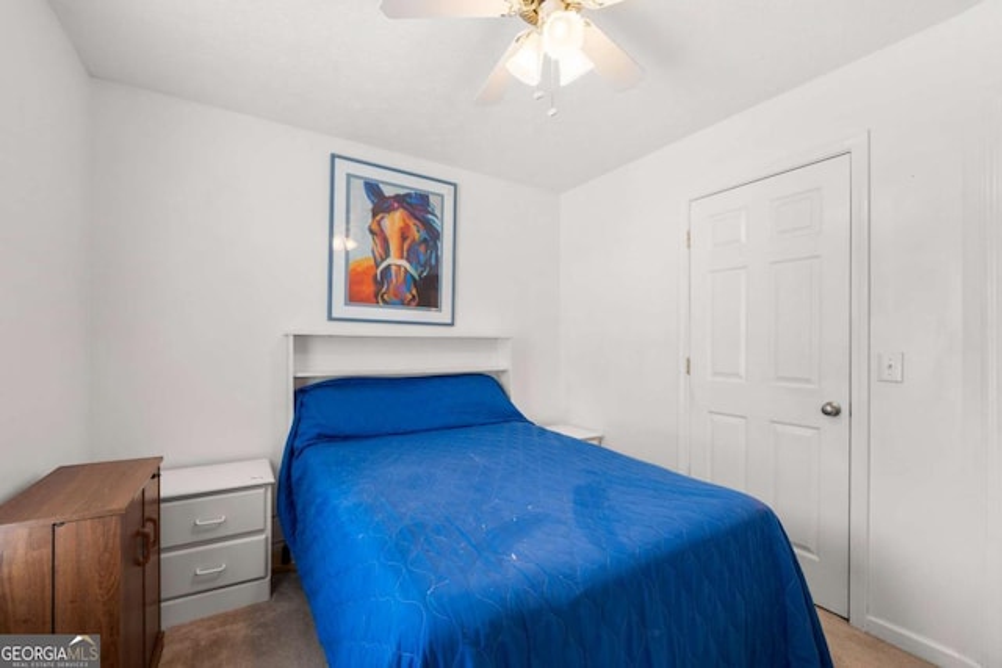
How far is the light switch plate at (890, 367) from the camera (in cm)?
176.8
